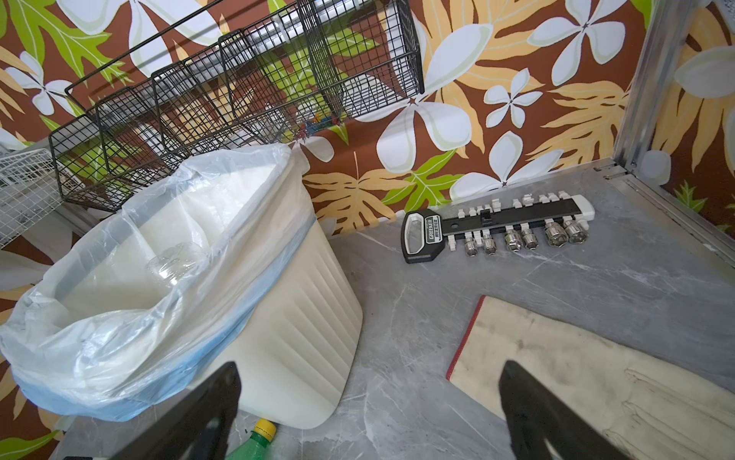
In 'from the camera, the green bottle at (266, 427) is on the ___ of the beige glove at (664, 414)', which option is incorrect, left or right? right
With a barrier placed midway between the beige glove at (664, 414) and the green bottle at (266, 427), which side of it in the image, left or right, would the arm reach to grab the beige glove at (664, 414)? right
